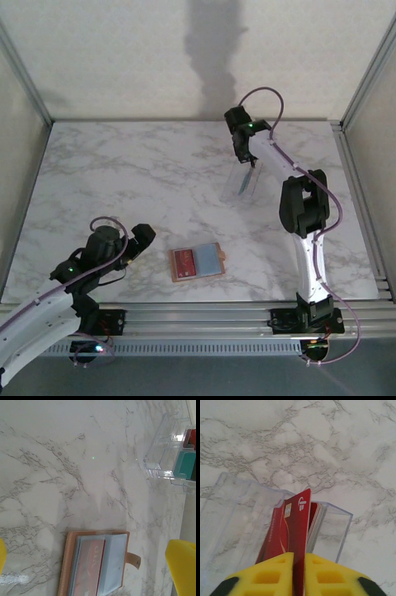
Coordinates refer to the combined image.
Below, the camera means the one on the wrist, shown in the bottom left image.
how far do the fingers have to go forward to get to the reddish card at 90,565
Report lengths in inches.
2.9 in.

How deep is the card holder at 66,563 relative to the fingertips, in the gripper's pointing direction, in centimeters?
5.8 cm.

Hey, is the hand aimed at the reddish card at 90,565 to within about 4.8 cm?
No.

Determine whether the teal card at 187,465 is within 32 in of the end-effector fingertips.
Yes.

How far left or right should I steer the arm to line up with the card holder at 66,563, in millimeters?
23 mm to the left.

